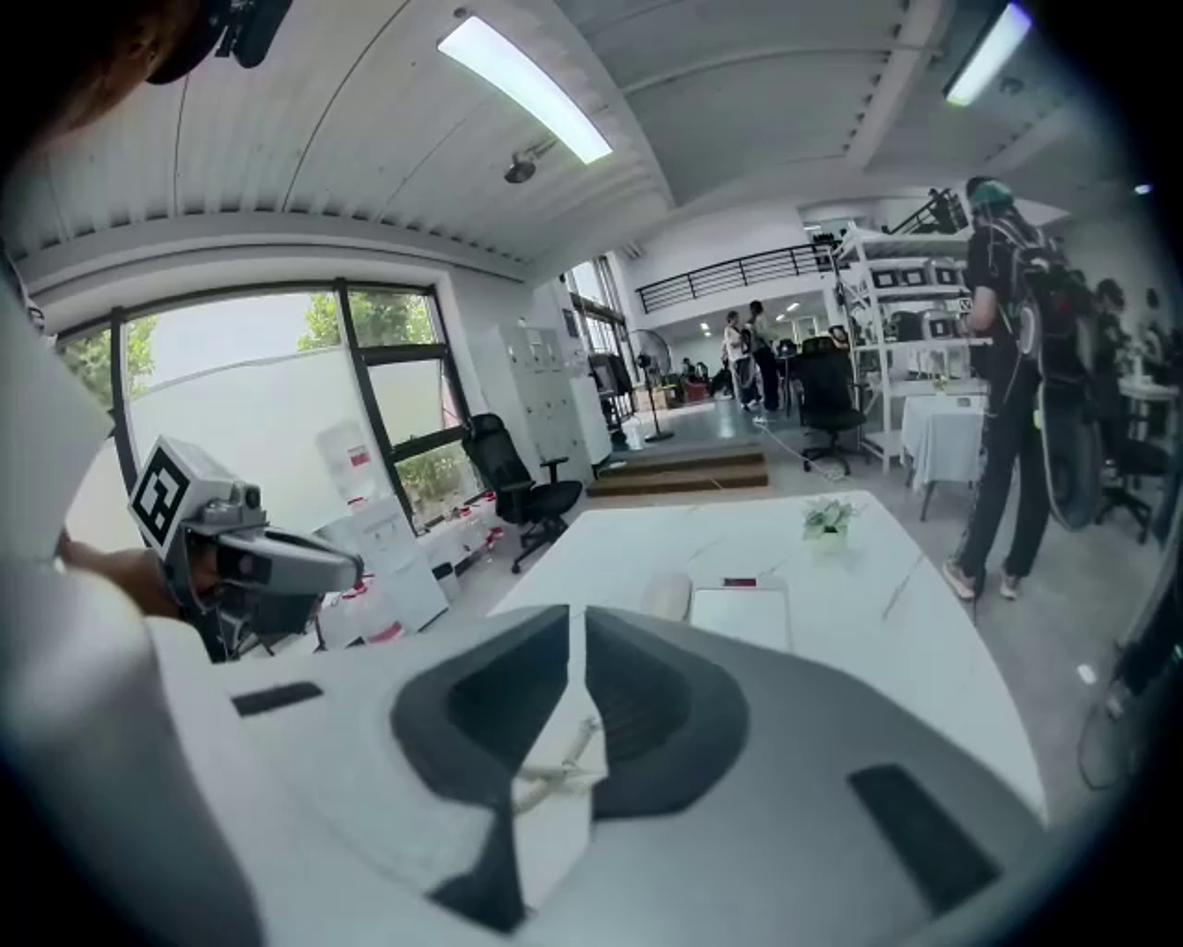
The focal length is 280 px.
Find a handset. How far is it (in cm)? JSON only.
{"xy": [670, 596], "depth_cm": 28.7}
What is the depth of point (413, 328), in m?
2.226
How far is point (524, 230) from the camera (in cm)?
230.6
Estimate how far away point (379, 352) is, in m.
1.901
